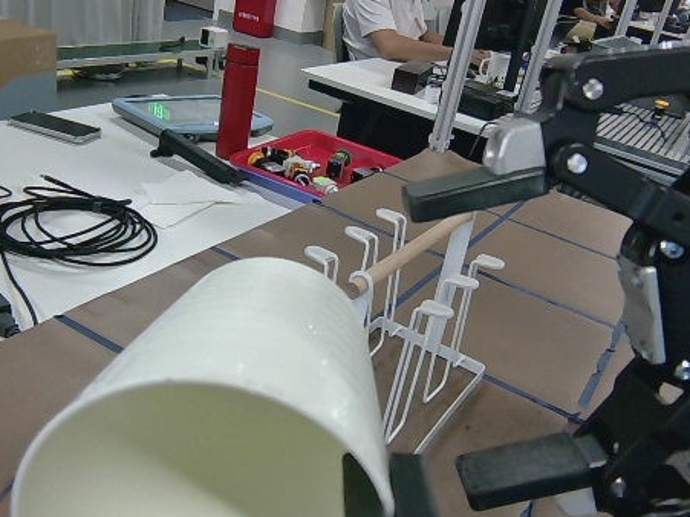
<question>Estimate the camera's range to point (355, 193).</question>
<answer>115 cm</answer>
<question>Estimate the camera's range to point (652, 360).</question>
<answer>20 cm</answer>
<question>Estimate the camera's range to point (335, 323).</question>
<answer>17 cm</answer>
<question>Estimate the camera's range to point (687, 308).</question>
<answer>20 cm</answer>
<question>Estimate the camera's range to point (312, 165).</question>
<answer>133 cm</answer>
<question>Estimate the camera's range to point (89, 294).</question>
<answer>89 cm</answer>
